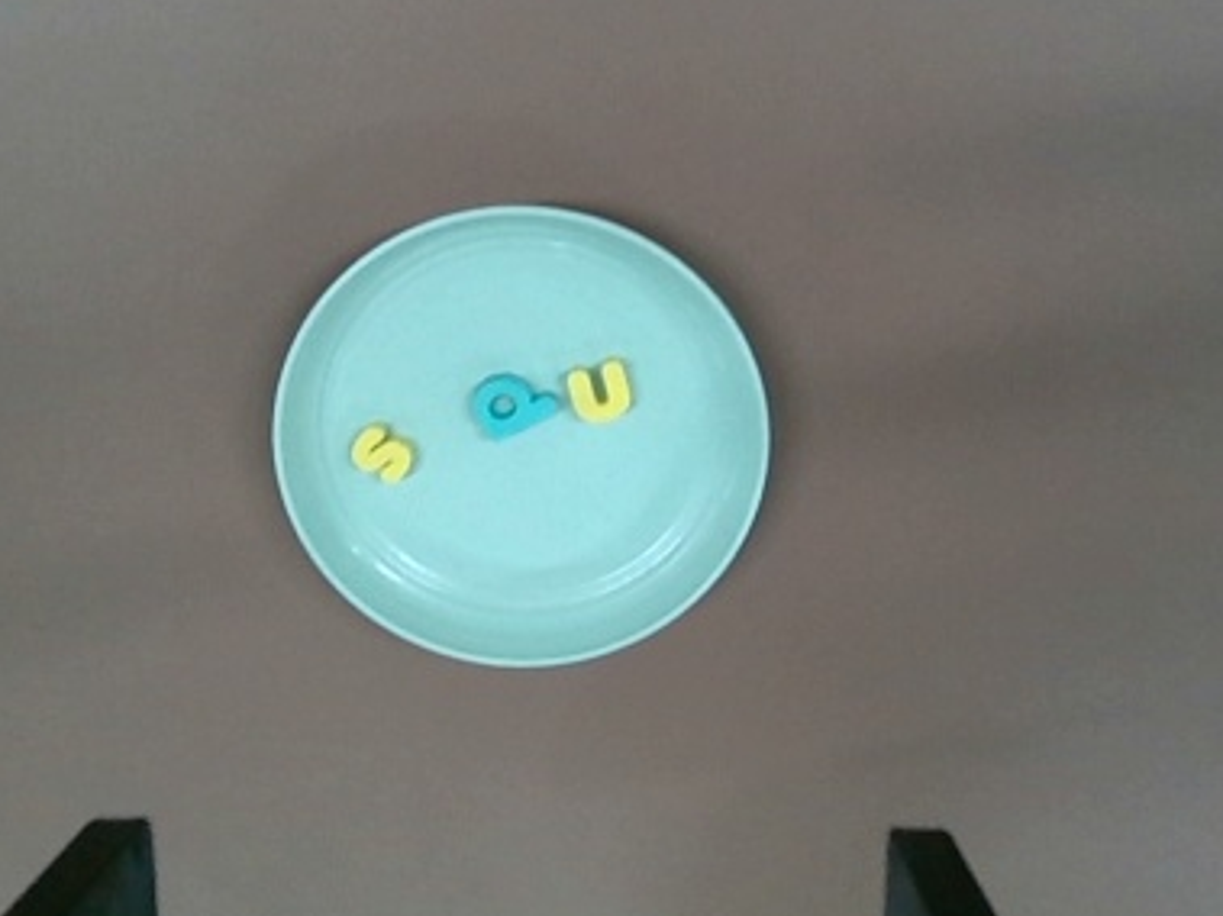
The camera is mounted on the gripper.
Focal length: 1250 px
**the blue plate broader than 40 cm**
no

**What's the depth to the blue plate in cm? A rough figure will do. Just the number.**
51

